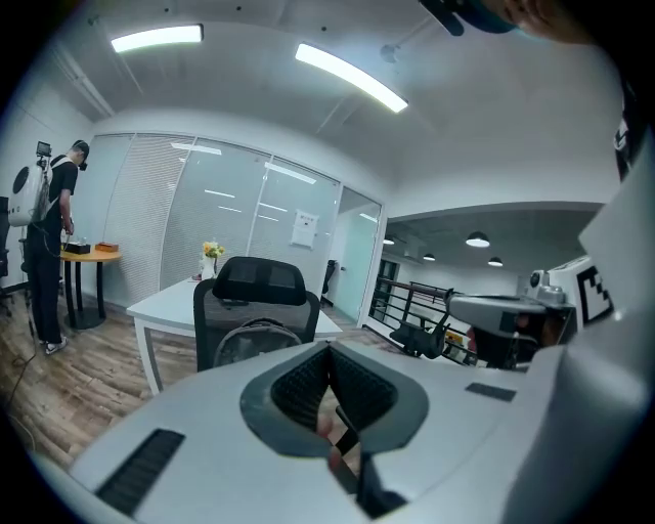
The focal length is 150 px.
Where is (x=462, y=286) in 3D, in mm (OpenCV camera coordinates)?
(4906, 806, 4469)

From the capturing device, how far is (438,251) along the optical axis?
5.451m

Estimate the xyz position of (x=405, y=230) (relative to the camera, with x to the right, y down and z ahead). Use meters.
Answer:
(2.788, -1.157, 4.975)

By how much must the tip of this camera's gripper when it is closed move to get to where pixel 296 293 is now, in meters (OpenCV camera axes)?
(-0.127, 0.064, 0.491)

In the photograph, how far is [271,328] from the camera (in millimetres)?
491

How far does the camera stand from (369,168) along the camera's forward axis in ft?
8.087

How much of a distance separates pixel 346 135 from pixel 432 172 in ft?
5.146

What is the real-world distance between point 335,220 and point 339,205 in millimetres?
258

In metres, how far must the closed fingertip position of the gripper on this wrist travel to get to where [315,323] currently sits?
0.596

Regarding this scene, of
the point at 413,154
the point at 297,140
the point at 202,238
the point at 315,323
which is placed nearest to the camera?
the point at 315,323

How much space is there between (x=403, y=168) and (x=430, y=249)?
15.011ft

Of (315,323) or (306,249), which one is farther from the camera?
(306,249)

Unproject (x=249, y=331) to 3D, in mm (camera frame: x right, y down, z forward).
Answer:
(-253, 222, 454)

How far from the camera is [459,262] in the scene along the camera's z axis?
468.1cm

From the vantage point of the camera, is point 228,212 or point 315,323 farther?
point 228,212

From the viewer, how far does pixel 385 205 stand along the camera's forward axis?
2.662 m

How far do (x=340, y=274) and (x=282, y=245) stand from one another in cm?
176.5

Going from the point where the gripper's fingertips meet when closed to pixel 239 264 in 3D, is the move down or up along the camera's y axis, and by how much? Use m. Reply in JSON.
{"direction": "up", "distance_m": 0.050}

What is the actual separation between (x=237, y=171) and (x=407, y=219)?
2734 millimetres

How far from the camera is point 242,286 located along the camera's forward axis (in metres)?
0.532

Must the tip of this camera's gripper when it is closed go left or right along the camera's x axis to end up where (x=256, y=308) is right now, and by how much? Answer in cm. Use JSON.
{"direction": "left", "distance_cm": 28.5}

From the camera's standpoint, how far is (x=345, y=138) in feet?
7.268

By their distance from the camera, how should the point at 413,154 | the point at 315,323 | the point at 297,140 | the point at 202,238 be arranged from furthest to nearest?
the point at 413,154, the point at 297,140, the point at 202,238, the point at 315,323

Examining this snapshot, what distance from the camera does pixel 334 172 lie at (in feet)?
7.238

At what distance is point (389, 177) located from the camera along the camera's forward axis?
2664 millimetres

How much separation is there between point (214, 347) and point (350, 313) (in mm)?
2686

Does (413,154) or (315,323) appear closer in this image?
(315,323)
